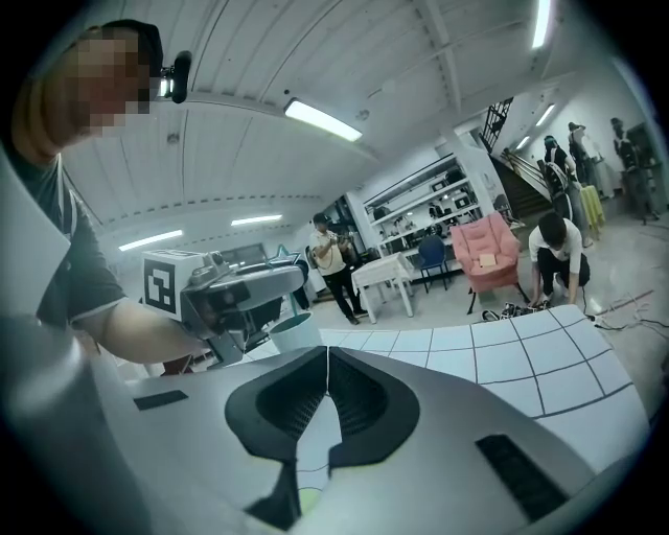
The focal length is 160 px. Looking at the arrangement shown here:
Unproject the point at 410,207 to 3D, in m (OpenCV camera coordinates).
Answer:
(1.372, -1.073, 2.509)

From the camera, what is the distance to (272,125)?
5.055 feet

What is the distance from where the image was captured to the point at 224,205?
2.567 m

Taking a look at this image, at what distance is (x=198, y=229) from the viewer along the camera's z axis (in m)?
3.018

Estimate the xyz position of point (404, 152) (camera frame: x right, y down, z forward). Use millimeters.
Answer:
(1744, -2824, 3131)

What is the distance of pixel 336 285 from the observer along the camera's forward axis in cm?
250.5

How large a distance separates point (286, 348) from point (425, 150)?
9951 millimetres

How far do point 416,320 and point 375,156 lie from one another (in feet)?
10.832

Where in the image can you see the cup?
(293, 328)

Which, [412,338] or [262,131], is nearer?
[412,338]

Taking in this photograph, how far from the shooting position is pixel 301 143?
2056 millimetres

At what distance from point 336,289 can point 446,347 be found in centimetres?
232.0

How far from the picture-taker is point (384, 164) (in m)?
3.530

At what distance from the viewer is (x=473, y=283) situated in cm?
122.0

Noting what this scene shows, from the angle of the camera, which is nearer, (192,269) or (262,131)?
(192,269)

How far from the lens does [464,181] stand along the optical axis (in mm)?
1810

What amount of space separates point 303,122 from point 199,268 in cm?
225.4

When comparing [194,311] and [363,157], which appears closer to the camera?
[194,311]
